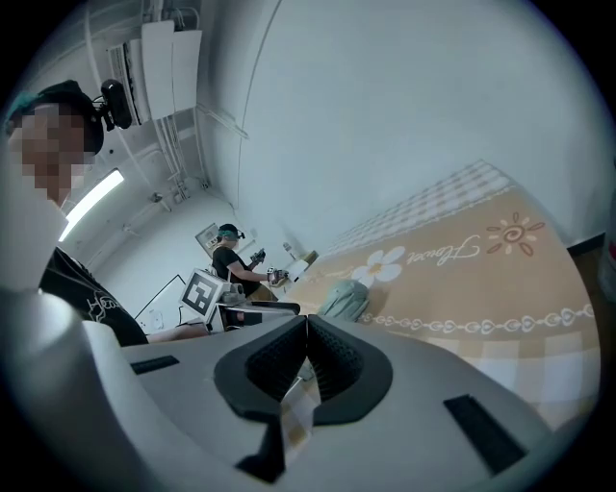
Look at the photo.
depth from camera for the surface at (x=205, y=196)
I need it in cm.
251.1 centimeters
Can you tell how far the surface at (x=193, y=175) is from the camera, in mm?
2115 millimeters
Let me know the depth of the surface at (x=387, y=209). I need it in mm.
750 millimeters
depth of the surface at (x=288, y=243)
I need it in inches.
76.6 inches
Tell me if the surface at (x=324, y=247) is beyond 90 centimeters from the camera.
yes
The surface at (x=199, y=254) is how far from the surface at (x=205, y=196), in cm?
118.3 centimeters
